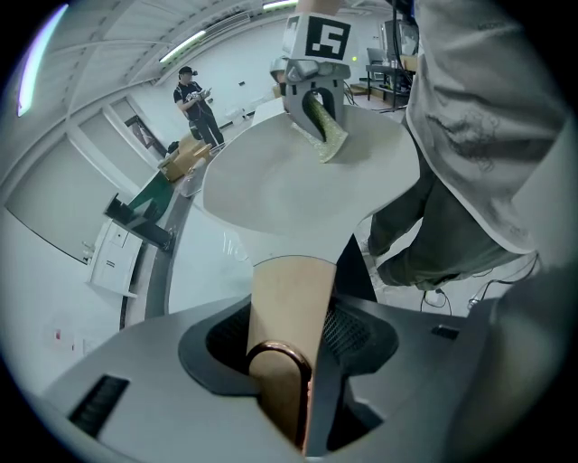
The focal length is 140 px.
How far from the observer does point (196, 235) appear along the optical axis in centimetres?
32.9

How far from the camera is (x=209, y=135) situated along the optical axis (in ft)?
6.805

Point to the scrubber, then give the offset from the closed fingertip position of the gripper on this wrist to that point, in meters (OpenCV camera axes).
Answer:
(332, 139), offset (0.071, -0.212, 0.103)

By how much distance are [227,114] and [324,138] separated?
525.1 centimetres

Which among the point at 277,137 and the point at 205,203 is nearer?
the point at 205,203

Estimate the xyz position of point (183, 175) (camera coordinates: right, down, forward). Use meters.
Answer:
(-2.436, -1.227, 2.619)

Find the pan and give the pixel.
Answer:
(298,194)

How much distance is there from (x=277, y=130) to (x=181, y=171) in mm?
3212

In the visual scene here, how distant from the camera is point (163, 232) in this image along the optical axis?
28.2 centimetres

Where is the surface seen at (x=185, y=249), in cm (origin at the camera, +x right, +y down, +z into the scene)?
(-26.4, 5.4, 30.2)

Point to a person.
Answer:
(194,96)

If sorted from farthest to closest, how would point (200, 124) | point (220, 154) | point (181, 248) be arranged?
point (200, 124) > point (181, 248) > point (220, 154)

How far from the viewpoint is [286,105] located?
17.6cm

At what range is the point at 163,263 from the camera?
27.9 centimetres

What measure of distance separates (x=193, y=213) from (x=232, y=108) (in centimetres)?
517.4

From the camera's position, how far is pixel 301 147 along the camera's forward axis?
0.938 ft

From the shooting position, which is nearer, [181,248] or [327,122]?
[327,122]

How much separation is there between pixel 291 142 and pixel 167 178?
3.726m

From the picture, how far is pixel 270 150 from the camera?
0.931 ft

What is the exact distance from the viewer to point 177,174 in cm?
250.9
